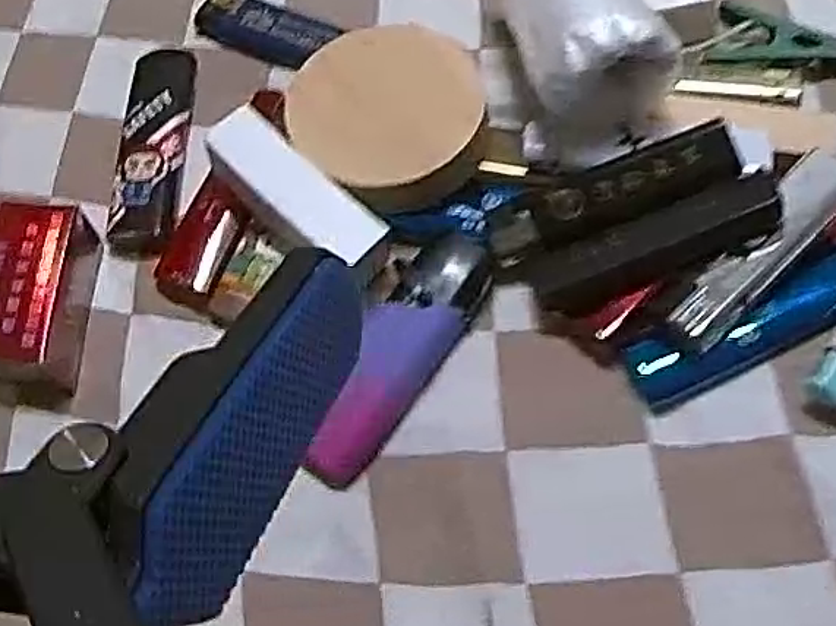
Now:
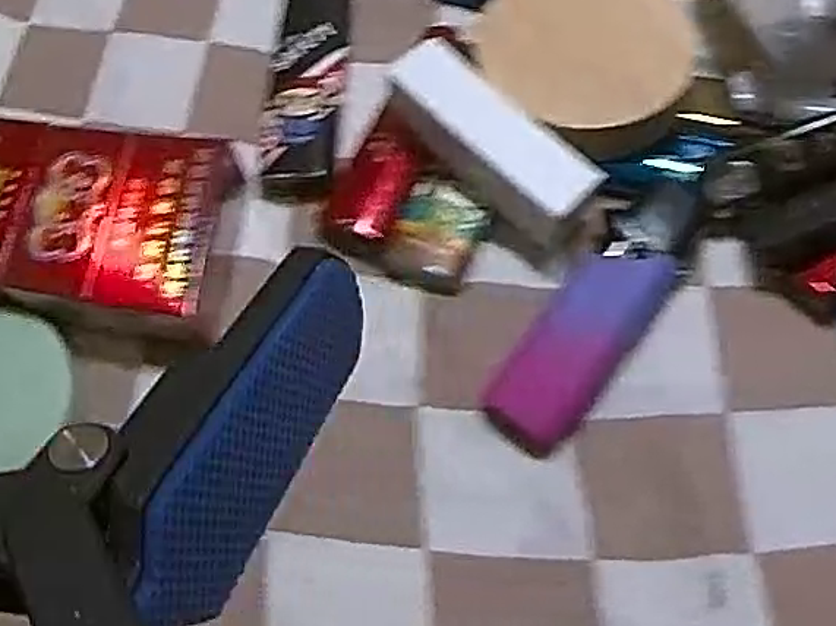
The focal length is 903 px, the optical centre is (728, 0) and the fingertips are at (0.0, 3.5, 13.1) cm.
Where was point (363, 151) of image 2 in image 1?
[193, 210]
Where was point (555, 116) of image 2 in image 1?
[348, 174]
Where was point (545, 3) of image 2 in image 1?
[349, 64]
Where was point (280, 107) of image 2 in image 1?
[125, 172]
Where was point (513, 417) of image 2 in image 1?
[312, 452]
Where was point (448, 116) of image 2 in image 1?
[252, 178]
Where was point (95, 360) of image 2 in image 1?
out of view
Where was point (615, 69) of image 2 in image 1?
[406, 126]
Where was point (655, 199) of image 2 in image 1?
[439, 250]
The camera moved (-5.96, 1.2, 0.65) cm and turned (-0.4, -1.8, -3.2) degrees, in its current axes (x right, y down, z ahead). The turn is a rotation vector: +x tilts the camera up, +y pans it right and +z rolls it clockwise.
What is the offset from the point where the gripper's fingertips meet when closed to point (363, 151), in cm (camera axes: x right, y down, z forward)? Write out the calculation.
Same point in image 1: (193, 210)
Lens distortion: too large to triangulate
Estimated depth: about 24.2 cm
Right of the camera: about -10.5 cm
Down from the camera: about 4.4 cm
Offset = (right, down, depth) - fingertips = (-10.5, 4.4, 24.2) - (0.0, 3.5, 13.1) = (-10.5, 0.9, 11.1) cm
Between the fingers? no
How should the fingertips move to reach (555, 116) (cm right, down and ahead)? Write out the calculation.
Same point in image 1: (348, 174)
Lens distortion: too large to triangulate
Estimated depth: about 24.6 cm
Right of the camera = (x - centre x) * depth / focal length = (555 - 728) * 24.6 / 903 = -4.7 cm
Down from the camera = (y - centre y) * depth / focal length = (116 - 0) * 24.6 / 903 = 3.2 cm
Offset = (right, down, depth) - fingertips = (-4.7, 3.2, 24.6) - (0.0, 3.5, 13.1) = (-4.7, -0.3, 11.5) cm
Between the fingers? no
